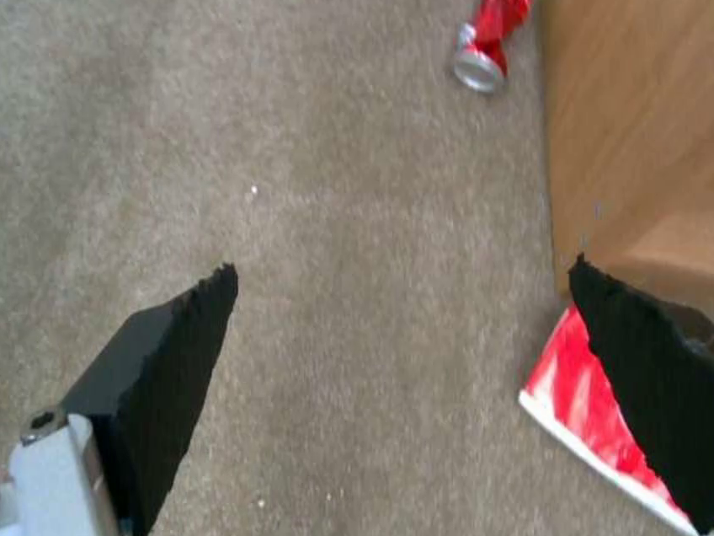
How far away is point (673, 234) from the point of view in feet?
1.022

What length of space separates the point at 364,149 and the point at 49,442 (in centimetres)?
35.3

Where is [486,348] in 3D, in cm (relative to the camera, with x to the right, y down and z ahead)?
(11.1, 5.2, 34.8)

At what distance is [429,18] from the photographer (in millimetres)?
456

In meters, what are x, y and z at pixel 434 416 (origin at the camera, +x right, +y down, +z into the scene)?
(0.063, 0.090, 0.327)

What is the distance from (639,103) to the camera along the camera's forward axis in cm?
28.6

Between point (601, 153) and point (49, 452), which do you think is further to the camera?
point (601, 153)

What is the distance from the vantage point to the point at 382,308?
35.0cm

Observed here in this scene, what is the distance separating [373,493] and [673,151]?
0.876 feet

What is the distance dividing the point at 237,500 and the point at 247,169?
21.0 cm

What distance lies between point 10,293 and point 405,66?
14.94 inches

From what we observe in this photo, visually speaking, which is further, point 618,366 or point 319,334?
point 319,334

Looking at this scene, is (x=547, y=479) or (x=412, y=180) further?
(x=412, y=180)

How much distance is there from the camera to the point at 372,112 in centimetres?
41.0

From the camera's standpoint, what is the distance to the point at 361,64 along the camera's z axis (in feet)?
1.399

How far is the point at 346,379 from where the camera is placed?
0.330 metres

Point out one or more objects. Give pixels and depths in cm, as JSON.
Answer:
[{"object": "crushed red can", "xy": [492, 29], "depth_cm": 39.9}, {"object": "red packet", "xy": [587, 402], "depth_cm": 31.5}]

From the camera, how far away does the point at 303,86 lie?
412mm
